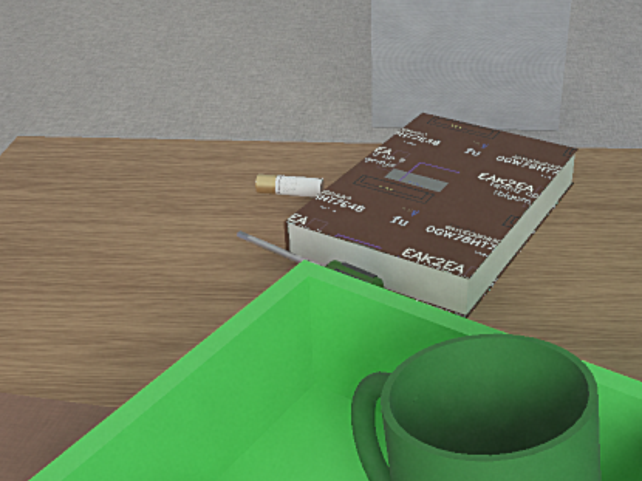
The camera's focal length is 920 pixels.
In this picture, how far from the camera is the book seen at <437, 209>, in mm?
Answer:
approx. 611 millimeters
Using depth, how far is the book seen at <437, 209> from the battery seen at <288, 186>, in mm?
Answer:
approx. 128 millimeters
What's the distance to the spot at pixel <474, 252> from the camera position, in mm?
Answer:
approx. 565 millimeters
Checking: how far is the battery seen at <288, 186> from my camera right now, in mm?
Answer:
approx. 686 millimeters
